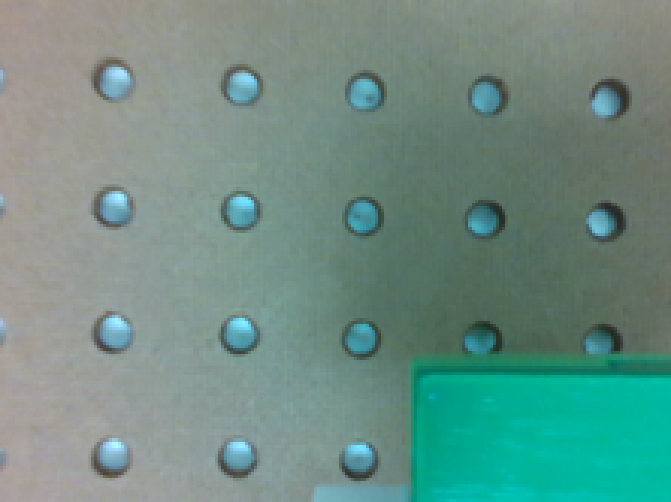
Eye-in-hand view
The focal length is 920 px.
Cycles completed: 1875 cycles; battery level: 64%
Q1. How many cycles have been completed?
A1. 1875 cycles

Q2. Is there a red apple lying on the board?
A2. No, there isn't.

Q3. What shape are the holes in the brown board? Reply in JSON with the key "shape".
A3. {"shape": "round"}

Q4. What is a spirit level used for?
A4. A spirit level is used to check whether a surface is perfectly horizontal or vertical.

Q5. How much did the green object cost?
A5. The photo can't tell me what the green object cost.

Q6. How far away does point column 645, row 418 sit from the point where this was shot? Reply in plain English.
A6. The depth is 0.123 m.

